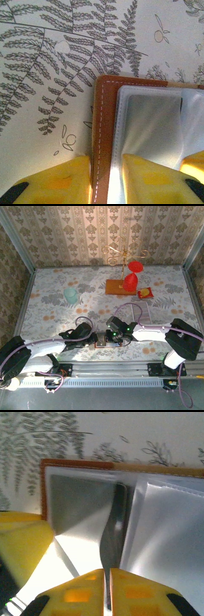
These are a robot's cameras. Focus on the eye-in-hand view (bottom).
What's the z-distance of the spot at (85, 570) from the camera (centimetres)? 12.7 cm.
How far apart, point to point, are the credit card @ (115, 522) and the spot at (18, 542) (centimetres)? 5.6 cm.
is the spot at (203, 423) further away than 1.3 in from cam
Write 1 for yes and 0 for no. 1
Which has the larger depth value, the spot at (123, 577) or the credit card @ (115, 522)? The credit card @ (115, 522).
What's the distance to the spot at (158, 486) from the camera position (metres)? 0.082 m.
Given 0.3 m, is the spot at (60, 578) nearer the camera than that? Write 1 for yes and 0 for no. 1
